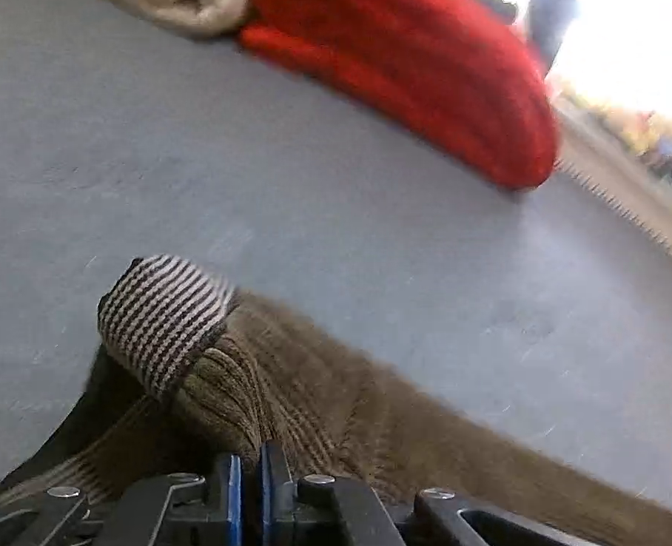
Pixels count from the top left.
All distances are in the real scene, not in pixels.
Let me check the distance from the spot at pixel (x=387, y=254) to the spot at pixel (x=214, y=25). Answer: It's about 495 millimetres.
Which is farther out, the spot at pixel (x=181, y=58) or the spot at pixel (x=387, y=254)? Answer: That would be the spot at pixel (x=181, y=58).
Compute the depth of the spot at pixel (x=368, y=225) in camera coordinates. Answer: I'd say 554 millimetres.
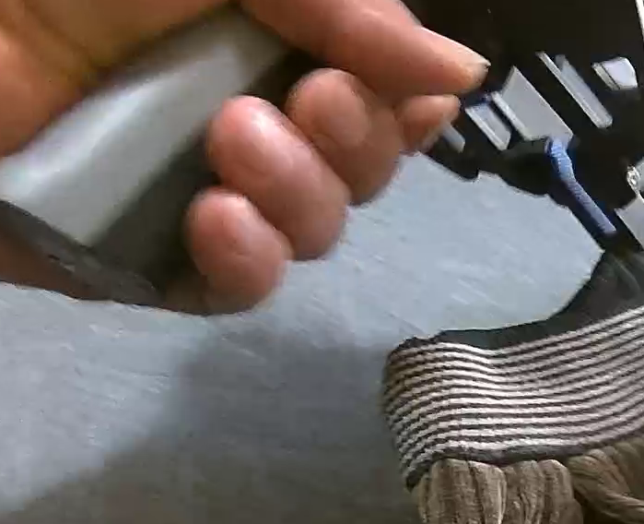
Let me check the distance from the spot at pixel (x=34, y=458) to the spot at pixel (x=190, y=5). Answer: It's about 195 millimetres.
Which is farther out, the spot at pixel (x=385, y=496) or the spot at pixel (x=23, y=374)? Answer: That would be the spot at pixel (x=23, y=374).
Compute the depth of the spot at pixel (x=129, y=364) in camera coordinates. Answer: I'd say 308 millimetres.
